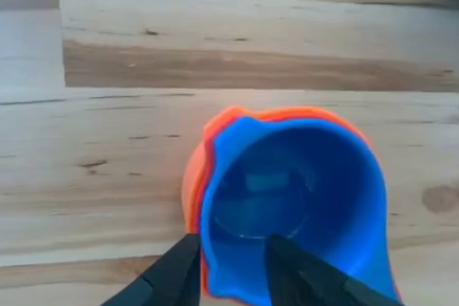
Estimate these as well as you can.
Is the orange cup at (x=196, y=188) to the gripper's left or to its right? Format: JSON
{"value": "left"}
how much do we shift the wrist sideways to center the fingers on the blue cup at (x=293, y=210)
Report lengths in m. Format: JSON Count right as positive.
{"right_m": 0.035}
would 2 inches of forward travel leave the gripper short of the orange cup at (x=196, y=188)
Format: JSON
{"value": false}
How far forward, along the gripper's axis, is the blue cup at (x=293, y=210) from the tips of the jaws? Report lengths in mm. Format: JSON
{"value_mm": 66}
